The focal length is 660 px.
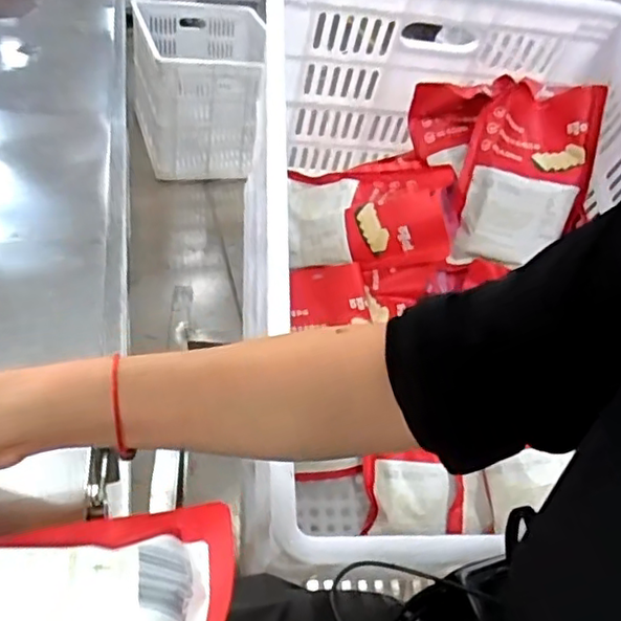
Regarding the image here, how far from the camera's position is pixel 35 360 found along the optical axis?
2.320 ft

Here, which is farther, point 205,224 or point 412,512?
point 205,224

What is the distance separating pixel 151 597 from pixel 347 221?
0.653 meters

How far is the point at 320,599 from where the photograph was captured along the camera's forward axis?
1.792ft

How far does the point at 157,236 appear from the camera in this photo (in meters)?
1.948

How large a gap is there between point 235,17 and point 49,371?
245.7 centimetres

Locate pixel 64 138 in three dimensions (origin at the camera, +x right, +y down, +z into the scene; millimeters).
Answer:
(-414, -288, 1111)

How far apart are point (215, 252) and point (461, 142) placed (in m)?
1.121

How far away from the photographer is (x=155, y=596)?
0.999 feet

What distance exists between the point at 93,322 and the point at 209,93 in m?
1.409

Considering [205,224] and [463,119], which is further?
[205,224]

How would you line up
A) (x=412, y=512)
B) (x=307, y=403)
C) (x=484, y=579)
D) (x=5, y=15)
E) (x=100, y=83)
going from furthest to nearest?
1. (x=5, y=15)
2. (x=100, y=83)
3. (x=412, y=512)
4. (x=484, y=579)
5. (x=307, y=403)

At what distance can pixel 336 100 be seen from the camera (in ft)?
3.093

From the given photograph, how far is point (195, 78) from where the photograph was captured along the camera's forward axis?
1915 millimetres

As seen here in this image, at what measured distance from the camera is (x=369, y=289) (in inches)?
35.92

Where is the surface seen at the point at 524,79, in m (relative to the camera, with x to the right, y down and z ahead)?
(0.293, -0.318, 0.912)

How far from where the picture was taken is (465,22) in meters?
0.834

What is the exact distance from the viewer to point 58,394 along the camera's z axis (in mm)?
332

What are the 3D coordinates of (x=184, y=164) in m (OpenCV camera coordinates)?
(-0.406, -0.470, 2.137)

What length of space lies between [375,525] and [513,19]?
65.8 cm

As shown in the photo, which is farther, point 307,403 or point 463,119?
point 463,119

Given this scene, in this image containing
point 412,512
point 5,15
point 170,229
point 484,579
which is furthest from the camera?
point 170,229

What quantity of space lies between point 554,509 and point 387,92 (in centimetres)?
76.2
